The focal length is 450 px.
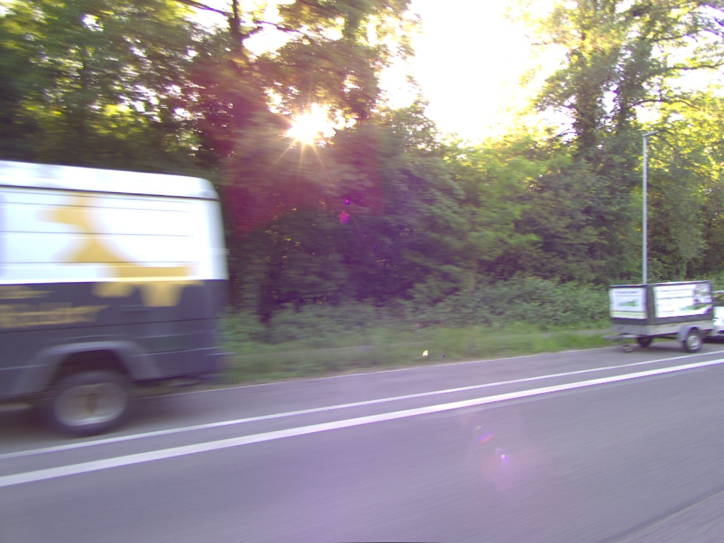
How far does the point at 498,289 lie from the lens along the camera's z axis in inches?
628

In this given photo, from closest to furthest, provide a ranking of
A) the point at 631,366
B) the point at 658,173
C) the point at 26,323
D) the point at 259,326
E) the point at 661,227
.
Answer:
the point at 26,323, the point at 631,366, the point at 259,326, the point at 658,173, the point at 661,227

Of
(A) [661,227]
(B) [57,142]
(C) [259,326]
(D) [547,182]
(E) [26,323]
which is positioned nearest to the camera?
(E) [26,323]

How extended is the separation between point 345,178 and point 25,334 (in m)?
8.87

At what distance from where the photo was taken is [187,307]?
5175 millimetres

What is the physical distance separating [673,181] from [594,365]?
62.6 feet

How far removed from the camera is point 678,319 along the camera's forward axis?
10205 mm

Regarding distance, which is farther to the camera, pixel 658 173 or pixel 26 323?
pixel 658 173

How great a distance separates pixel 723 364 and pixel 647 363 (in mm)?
1403

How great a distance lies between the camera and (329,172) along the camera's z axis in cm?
1194

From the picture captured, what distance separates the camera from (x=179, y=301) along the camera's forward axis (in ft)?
16.8

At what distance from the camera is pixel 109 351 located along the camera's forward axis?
5.16 meters

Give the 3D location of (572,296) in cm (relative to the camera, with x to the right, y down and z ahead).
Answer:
(897, 102, 1837)

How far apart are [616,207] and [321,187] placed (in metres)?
17.4

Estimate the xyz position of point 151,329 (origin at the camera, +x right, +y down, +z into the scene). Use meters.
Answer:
(-2.24, 0.59, 4.95)

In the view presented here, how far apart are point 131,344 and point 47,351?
0.70 meters

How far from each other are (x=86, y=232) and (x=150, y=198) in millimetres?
700

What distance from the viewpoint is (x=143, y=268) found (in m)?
4.99

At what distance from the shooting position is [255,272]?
14.0 metres

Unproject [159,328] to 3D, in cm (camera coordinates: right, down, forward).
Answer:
(-218, 60, 497)

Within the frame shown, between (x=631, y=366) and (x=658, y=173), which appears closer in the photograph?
(x=631, y=366)

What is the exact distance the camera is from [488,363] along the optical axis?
27.9 ft

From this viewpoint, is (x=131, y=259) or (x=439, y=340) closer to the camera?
(x=131, y=259)
